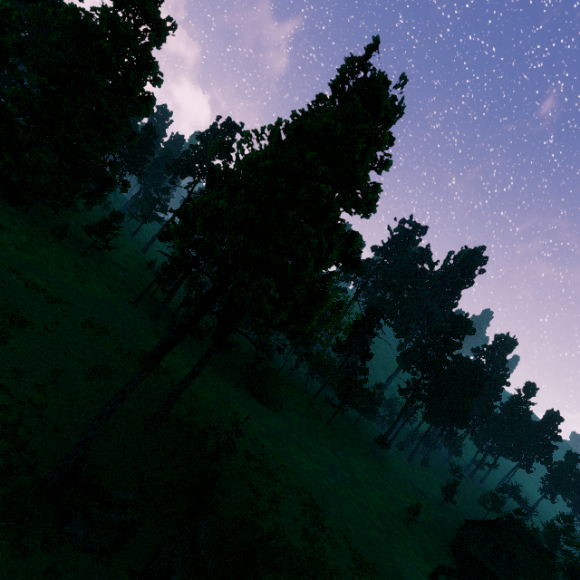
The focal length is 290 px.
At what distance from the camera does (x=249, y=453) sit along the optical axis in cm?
3198

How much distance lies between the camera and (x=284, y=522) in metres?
25.9

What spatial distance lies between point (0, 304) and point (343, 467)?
48.9 meters

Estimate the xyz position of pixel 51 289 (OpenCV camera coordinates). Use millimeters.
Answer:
(-25861, -49, 31406)

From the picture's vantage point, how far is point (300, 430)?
1960 inches

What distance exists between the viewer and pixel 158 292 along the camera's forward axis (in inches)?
2453

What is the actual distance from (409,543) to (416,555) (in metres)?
1.82

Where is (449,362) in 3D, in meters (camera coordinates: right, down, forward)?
(36.92, 16.84, 66.94)

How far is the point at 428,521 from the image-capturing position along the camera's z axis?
49.0 meters

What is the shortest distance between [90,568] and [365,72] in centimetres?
2982

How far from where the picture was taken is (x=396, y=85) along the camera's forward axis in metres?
15.2

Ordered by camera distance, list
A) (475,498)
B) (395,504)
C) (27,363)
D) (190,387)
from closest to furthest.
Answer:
(27,363)
(190,387)
(395,504)
(475,498)

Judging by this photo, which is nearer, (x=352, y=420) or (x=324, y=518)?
(x=324, y=518)

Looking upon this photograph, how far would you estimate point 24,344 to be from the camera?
22875 mm

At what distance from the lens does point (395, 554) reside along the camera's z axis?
33.3 meters

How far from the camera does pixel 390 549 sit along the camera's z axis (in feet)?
111

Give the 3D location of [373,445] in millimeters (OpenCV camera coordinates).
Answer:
(18861, 34970, 65250)

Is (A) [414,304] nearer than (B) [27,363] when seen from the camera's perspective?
No

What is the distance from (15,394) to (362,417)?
75.1 meters

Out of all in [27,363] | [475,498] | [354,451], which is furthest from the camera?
[475,498]

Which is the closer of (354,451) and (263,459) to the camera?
(263,459)

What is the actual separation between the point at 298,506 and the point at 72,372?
2490cm

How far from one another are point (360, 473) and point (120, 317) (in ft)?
149
